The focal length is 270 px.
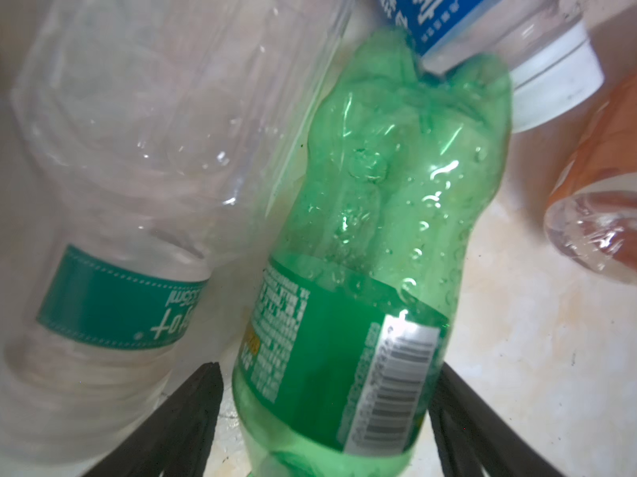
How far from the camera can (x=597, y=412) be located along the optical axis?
0.157 metres

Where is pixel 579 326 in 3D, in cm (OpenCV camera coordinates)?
(14.6, 4.6, 15.0)

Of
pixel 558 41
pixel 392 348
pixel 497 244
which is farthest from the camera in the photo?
pixel 497 244

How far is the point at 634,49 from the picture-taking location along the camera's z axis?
0.143 metres

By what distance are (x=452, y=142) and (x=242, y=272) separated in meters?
0.091

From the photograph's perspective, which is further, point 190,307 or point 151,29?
point 151,29

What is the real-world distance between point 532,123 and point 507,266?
0.227 ft

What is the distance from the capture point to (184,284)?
0.238 ft

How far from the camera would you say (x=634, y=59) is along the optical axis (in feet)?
0.470

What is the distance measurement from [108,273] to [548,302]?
0.639ft

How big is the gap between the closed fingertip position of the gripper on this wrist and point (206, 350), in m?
0.052

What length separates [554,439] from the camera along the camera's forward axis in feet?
0.503

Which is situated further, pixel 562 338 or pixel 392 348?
pixel 562 338

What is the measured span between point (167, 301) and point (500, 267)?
150mm

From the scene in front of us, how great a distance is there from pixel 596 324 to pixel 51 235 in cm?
26.9

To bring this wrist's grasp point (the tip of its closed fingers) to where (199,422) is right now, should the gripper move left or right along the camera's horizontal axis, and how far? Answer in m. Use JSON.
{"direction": "left", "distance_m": 0.038}

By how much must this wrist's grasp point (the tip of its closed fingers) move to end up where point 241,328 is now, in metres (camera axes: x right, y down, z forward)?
(-0.034, -0.010, 0.021)

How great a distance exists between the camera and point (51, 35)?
9.6 cm

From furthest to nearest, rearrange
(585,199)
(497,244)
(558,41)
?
(497,244) > (585,199) > (558,41)

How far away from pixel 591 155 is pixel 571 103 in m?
0.036

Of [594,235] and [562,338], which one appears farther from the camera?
[562,338]

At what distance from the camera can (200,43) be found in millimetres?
105

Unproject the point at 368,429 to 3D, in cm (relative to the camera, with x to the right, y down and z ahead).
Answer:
(1.2, 4.3, 6.5)

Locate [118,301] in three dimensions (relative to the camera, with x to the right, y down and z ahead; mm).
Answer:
(-48, 14, 64)

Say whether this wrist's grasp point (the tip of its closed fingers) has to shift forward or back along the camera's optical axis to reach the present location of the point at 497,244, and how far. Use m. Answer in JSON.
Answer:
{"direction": "forward", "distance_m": 0.040}

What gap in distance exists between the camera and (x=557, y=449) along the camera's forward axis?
15.4cm

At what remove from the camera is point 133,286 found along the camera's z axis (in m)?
0.065
